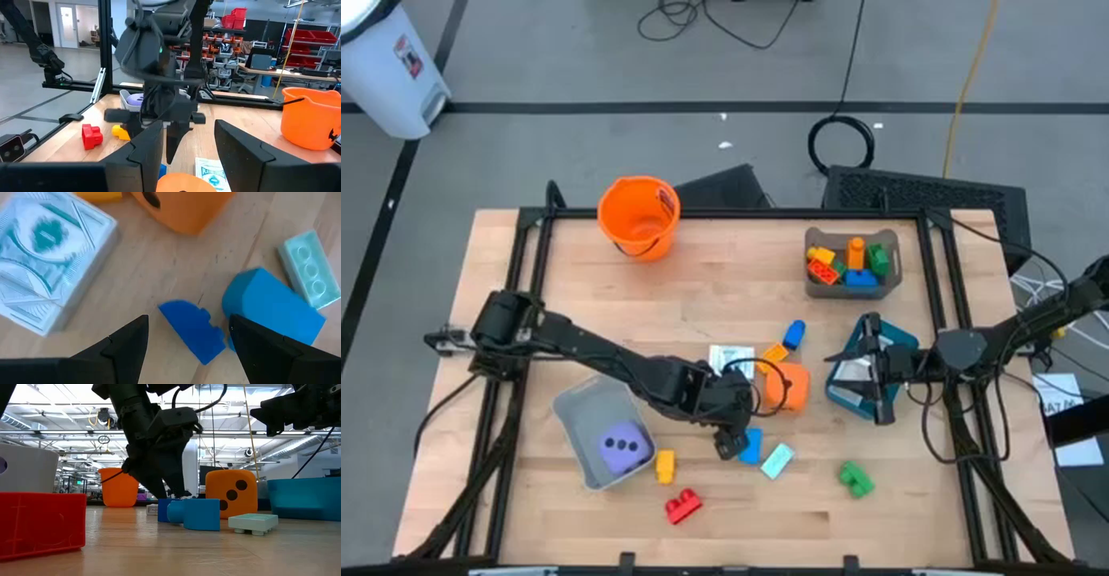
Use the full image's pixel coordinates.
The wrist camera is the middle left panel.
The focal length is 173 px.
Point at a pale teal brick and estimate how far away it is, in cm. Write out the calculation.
Pixel: (308, 268)
Endpoints: (294, 237), (324, 306)
Apparent size = √((324 − 294)² + (306 − 237)²) = 75 px
Physical size ≈ 6.5 cm
Distance from the camera = focal length × physical size ÷ apparent size = 173 × 6.5 ÷ 75 = 15.0 cm
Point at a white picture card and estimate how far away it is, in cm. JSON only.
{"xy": [48, 261], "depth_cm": 11.1}
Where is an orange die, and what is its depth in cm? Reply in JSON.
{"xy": [183, 207], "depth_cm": 10.1}
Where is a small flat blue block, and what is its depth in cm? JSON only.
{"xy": [193, 329], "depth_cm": 10.9}
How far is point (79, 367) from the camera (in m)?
0.041
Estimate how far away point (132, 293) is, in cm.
13.6
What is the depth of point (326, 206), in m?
0.168
